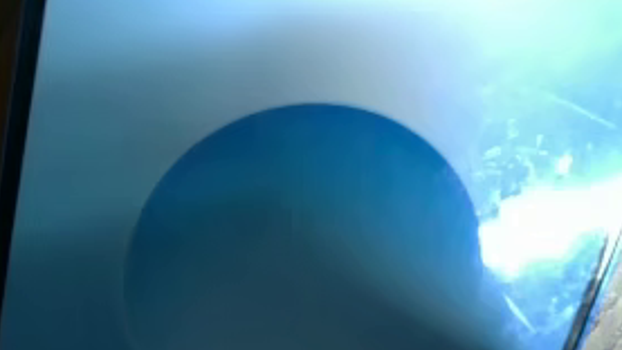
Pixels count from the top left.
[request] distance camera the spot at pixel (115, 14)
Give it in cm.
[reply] The z-distance from the camera to the spot at pixel (115, 14) is 8.2 centimetres.
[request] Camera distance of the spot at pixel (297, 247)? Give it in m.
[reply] The spot at pixel (297, 247) sits 0.092 metres from the camera.
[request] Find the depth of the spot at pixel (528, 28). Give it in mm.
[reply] The spot at pixel (528, 28) lies at roughly 94 millimetres from the camera.
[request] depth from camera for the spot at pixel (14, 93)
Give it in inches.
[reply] The range from the camera to the spot at pixel (14, 93) is 3.3 inches.
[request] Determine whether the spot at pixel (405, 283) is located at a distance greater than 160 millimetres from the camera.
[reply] no
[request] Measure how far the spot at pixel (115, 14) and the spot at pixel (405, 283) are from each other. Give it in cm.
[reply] Straight-line distance, the spot at pixel (115, 14) to the spot at pixel (405, 283): 4.9 centimetres.
